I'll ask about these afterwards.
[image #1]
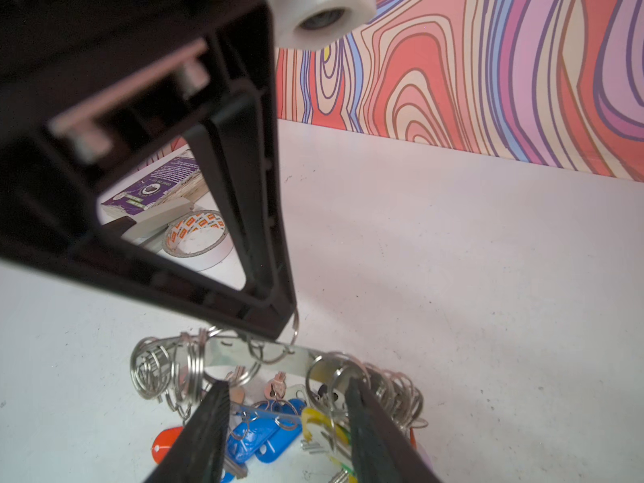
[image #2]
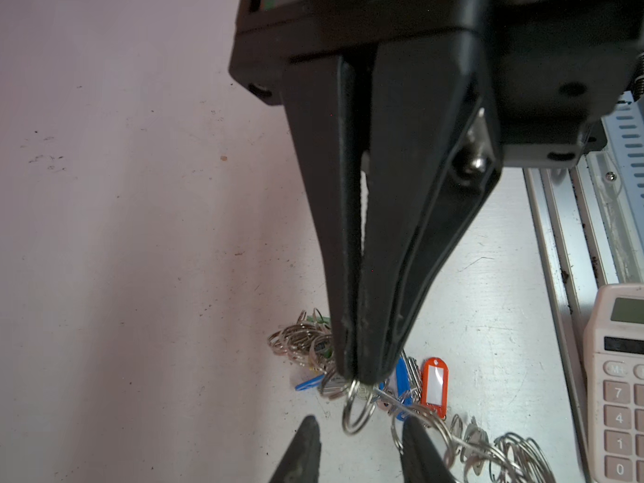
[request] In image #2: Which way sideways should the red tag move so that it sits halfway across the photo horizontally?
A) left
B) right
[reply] A
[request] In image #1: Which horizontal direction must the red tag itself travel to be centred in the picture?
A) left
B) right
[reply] B
